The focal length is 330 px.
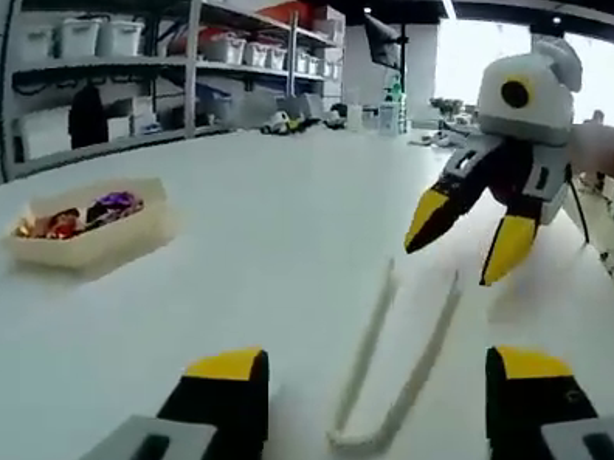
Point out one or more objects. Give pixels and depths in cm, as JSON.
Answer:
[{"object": "cream container", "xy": [100, 234], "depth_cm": 22.5}, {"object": "white table", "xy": [228, 285], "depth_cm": 22.0}]

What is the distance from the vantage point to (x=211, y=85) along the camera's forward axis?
10.469 feet

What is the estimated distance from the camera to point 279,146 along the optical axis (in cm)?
90.4

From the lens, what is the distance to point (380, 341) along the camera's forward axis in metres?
0.162

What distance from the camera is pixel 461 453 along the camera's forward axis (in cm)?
9.2

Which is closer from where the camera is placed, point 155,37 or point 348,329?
point 348,329

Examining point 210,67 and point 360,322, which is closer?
point 360,322

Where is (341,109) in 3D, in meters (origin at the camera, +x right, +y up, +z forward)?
(0.167, 0.628, 1.621)

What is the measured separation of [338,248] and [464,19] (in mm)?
5957

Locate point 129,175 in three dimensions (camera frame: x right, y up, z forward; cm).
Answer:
(-35.9, 9.8, 57.7)

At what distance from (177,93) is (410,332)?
3.193m

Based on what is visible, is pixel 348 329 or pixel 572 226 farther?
pixel 572 226

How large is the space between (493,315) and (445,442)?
98 mm

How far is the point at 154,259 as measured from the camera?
0.254 metres

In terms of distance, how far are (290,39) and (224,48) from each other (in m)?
0.936

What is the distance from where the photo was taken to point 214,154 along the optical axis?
0.806 meters

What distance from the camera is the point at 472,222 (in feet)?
1.045

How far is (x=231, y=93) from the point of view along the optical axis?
11.352 feet
